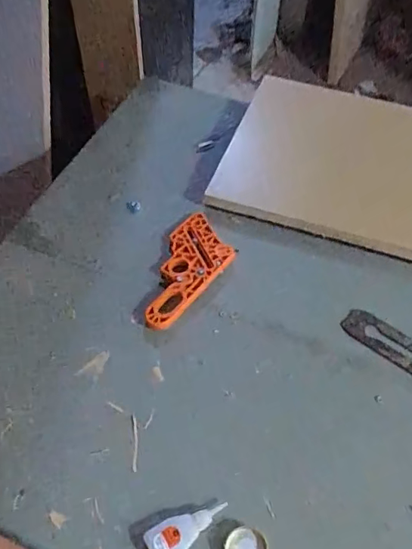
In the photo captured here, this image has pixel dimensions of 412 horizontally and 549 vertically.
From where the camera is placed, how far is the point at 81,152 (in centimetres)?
80.5

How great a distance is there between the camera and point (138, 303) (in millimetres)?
662

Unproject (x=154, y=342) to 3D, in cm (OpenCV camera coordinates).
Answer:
(-6.3, 8.3, 62.4)

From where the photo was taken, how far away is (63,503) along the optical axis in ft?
1.68

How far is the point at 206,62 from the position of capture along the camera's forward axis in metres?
2.44

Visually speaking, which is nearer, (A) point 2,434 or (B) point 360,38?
(A) point 2,434

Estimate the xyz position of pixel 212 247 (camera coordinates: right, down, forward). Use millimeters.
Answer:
(8, -36, 689)

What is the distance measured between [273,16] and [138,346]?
79.61 inches

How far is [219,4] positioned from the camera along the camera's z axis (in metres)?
2.59

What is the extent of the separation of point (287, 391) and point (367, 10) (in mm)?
2187

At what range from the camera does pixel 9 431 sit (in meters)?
0.56

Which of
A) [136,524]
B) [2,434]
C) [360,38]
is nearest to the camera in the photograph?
[136,524]

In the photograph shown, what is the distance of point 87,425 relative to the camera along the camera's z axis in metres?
0.56

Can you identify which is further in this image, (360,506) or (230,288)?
(230,288)

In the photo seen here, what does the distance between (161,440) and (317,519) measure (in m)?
0.17

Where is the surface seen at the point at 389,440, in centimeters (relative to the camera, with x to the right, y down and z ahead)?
(19.4, 17.6, 55.4)

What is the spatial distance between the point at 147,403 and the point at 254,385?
4.86 inches

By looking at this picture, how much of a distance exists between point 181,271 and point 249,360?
147 mm

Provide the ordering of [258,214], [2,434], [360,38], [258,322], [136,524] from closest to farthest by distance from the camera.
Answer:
1. [136,524]
2. [2,434]
3. [258,322]
4. [258,214]
5. [360,38]

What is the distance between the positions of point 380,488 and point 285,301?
0.24 metres

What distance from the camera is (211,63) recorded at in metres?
2.46

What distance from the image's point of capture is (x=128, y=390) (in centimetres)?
58.6

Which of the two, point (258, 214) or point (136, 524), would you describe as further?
point (258, 214)
